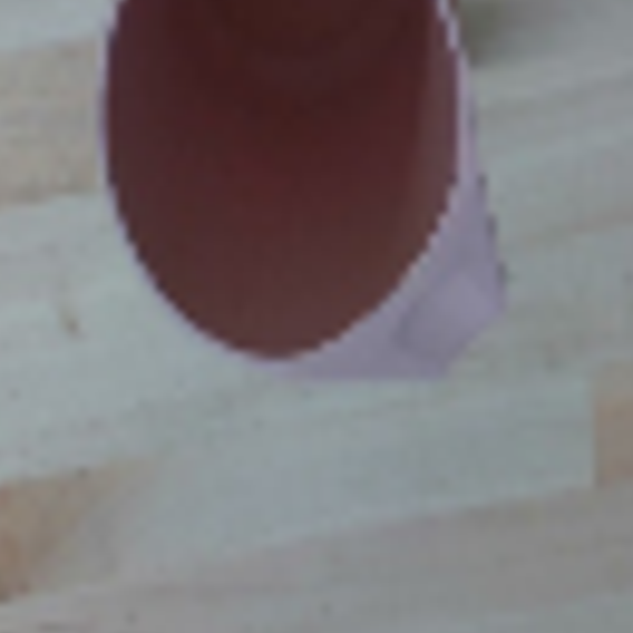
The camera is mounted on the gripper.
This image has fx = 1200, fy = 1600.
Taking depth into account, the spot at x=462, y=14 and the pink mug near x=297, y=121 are 2 inches apart.
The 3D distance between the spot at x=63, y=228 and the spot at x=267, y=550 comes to 4 inches.
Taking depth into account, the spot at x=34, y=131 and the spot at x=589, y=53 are 6 inches apart.
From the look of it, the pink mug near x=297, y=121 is 13 inches from the camera.
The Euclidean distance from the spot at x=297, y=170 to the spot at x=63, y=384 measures 5 inches.
